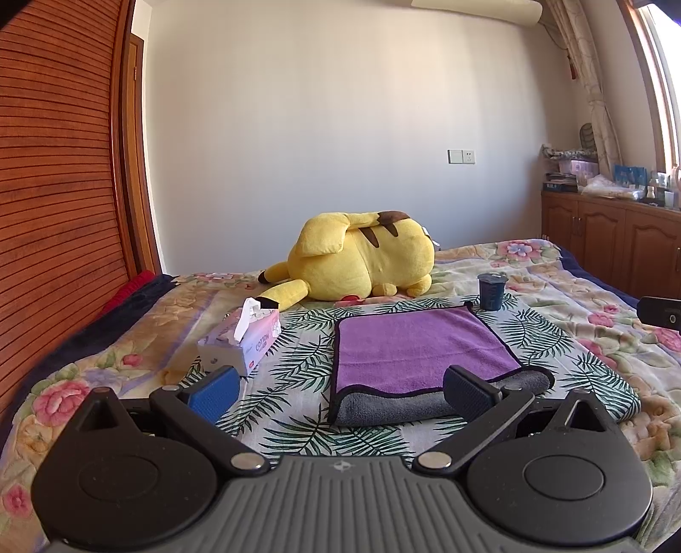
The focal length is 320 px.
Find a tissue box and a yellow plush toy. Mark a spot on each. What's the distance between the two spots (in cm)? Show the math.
Tissue box: at (218, 350), depth ≈ 45.9 cm
Yellow plush toy: at (341, 254), depth ≈ 77.3 cm
Offset across the image ≈ 26.3 cm
Depth offset = 77.3 - 45.9 = 31.4 cm
Distance = sqrt(offset across the image^2 + depth offset^2) = sqrt(26.3^2 + 31.4^2) = 41.0 cm
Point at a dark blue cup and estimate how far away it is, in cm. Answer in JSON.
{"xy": [493, 283], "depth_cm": 60.1}
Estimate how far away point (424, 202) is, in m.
1.746
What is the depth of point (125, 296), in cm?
75.1
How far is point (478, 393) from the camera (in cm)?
10.3
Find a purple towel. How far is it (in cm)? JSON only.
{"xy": [393, 357], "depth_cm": 48.3}
